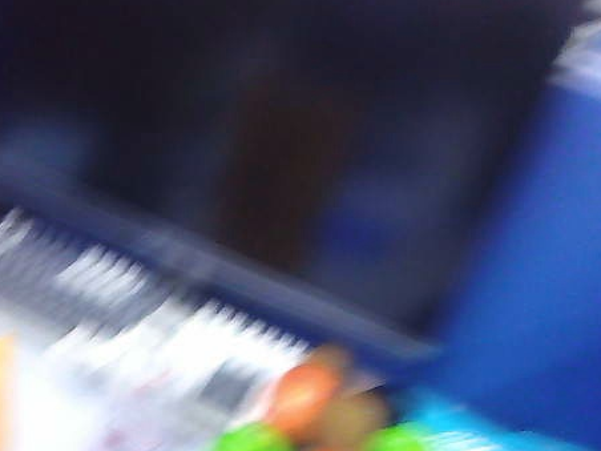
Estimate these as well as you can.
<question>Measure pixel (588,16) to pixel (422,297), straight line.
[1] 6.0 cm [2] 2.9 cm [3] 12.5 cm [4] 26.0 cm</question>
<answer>[4]</answer>
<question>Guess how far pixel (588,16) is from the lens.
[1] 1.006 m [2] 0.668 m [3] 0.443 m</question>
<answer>[3]</answer>
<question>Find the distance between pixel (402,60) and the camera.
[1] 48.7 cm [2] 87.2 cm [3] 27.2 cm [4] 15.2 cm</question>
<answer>[1]</answer>
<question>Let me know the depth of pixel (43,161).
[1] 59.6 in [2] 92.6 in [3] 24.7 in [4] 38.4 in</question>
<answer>[3]</answer>
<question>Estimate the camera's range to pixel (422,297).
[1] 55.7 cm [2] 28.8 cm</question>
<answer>[1]</answer>
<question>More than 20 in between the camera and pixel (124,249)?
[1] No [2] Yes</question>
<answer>[2]</answer>
